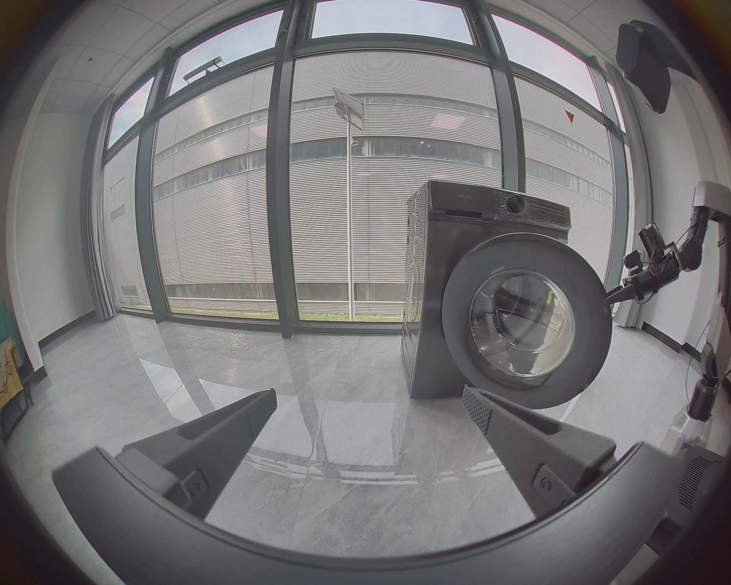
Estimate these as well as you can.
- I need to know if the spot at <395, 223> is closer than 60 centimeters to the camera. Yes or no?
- no
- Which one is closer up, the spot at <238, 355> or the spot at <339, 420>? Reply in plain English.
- The spot at <339, 420>, by the look of it.
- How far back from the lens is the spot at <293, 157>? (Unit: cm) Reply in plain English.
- I'd estimate 107.7 centimeters.
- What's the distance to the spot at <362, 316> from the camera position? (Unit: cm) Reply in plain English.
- Approximately 136.9 centimeters.
